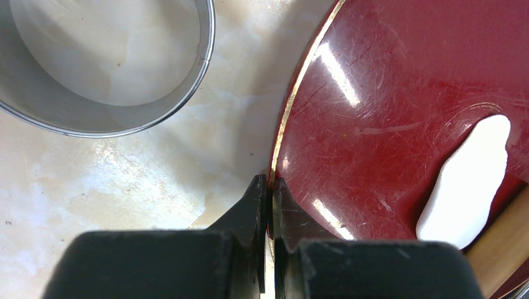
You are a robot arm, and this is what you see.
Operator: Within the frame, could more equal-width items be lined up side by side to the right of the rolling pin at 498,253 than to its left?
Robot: no
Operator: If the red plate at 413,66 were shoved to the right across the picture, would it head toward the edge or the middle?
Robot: the edge
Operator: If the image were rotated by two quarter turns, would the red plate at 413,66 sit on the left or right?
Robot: left
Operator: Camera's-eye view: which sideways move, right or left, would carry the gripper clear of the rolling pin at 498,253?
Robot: left
